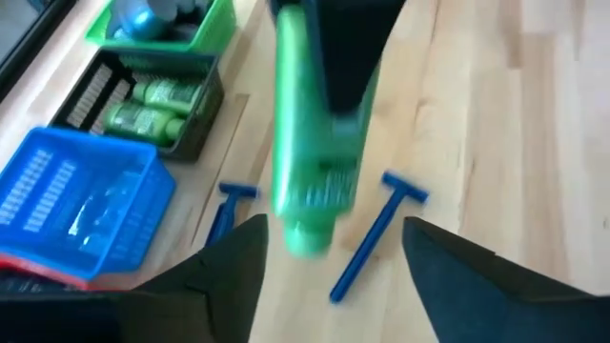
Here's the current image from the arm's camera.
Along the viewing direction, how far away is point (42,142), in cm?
about 30.3 centimetres
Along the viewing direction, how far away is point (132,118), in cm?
about 31.8 centimetres
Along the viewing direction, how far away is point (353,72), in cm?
about 9.8 centimetres
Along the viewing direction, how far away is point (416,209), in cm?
about 26.1 centimetres
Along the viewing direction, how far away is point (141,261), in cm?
about 28.0 centimetres
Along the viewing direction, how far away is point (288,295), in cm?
about 24.8 centimetres
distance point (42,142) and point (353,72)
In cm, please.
about 34.5 centimetres
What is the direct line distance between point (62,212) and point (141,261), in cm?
about 11.3 centimetres
